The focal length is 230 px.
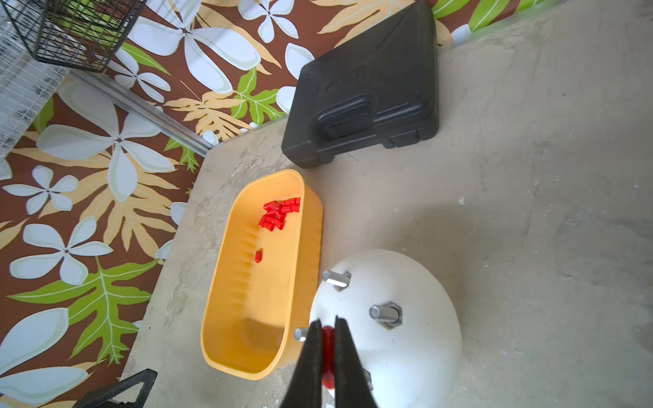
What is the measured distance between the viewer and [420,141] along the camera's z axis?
0.305m

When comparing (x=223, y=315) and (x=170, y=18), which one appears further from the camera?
(x=170, y=18)

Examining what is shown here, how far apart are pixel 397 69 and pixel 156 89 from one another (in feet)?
1.974

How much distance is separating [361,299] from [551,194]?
202mm

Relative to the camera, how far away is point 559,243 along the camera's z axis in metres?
0.194

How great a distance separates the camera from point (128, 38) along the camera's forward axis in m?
0.461

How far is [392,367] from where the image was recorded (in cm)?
13.5

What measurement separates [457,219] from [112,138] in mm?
788

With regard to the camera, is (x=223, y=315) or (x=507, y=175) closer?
(x=507, y=175)

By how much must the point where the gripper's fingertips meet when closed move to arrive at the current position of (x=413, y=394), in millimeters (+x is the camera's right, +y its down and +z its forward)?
(51, 54, 39)

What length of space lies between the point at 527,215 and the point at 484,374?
5.42 inches

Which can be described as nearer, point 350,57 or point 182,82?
point 350,57

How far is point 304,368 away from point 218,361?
28.2 cm

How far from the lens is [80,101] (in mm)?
544

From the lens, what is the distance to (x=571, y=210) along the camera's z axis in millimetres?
197

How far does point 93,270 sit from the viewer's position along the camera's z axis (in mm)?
540

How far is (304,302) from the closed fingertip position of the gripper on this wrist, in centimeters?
18.6

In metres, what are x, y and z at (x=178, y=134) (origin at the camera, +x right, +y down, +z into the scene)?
(-0.447, -0.195, 0.695)

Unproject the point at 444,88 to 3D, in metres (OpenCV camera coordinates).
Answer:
(0.164, -0.148, 0.316)

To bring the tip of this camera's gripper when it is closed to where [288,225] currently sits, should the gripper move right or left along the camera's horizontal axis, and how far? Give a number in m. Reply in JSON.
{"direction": "left", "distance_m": 0.062}

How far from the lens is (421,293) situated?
0.504 feet

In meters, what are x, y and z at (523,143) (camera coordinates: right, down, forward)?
(0.206, -0.058, 0.237)

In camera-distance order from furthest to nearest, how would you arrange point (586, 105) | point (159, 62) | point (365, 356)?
point (159, 62) → point (586, 105) → point (365, 356)

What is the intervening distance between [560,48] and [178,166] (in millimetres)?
851

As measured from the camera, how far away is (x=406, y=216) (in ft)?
0.915

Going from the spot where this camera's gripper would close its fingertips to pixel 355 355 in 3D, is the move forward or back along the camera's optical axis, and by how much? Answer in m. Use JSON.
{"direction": "back", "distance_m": 0.022}

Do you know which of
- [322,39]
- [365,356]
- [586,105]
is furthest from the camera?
[322,39]
